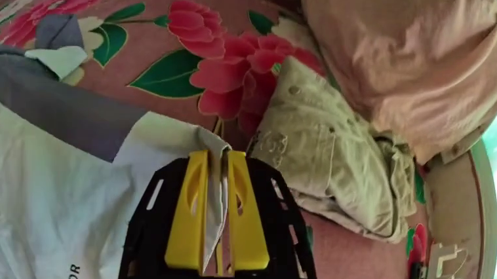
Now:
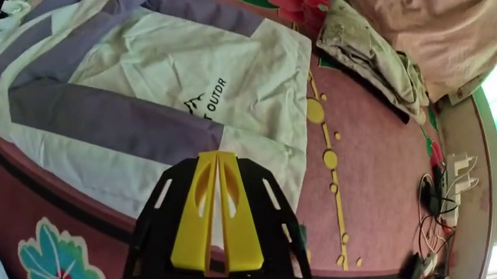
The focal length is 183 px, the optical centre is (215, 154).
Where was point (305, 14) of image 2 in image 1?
[245, 94]
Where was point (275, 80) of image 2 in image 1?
hidden
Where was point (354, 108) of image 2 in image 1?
hidden
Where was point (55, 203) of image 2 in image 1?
out of view
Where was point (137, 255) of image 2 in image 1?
on the gripper
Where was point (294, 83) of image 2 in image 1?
hidden
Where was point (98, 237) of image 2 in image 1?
out of view
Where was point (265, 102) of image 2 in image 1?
out of view
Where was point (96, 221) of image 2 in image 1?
out of view
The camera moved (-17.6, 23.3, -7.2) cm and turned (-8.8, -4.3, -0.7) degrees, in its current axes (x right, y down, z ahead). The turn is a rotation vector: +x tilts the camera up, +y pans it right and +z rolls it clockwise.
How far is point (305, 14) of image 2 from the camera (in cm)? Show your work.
Same point in image 1: (245, 94)
Lens distortion: too large to triangulate
Estimated depth ~ 41.7 cm
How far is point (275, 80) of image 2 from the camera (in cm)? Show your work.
Same point in image 1: hidden, so can't triangulate
Estimated depth ~ 28.1 cm
